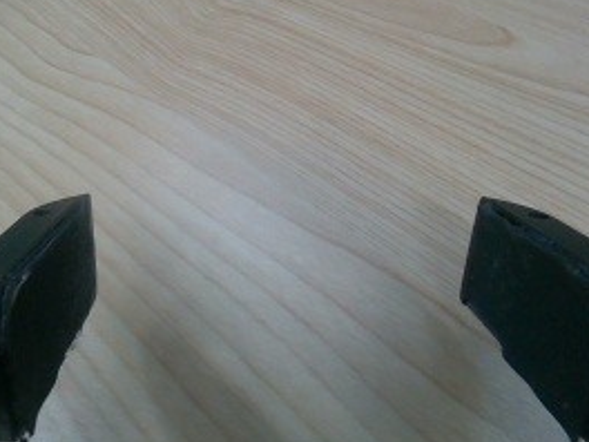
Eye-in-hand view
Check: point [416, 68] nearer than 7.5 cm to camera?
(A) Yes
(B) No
B
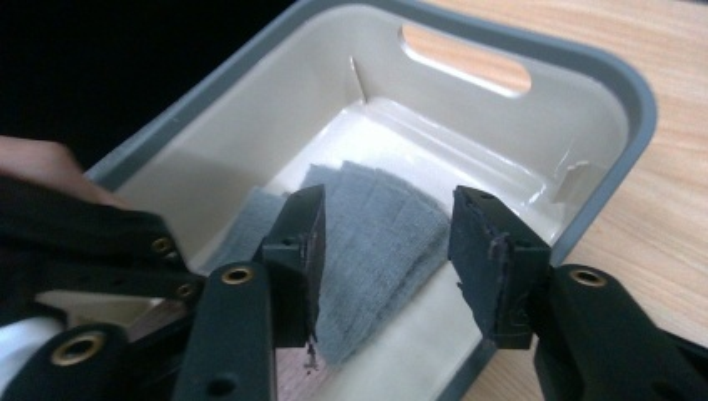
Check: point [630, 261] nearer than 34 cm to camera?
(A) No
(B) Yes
B
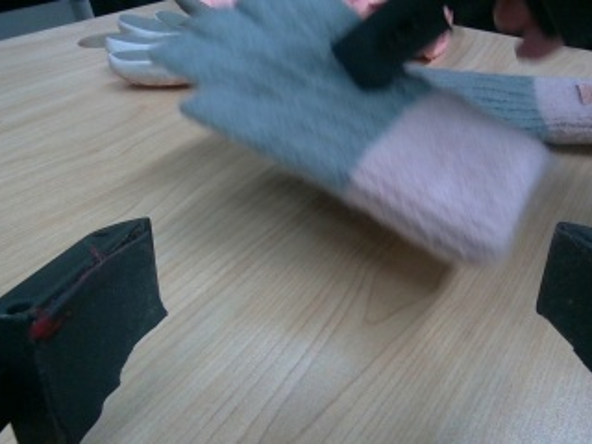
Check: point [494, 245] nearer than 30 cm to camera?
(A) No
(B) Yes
B
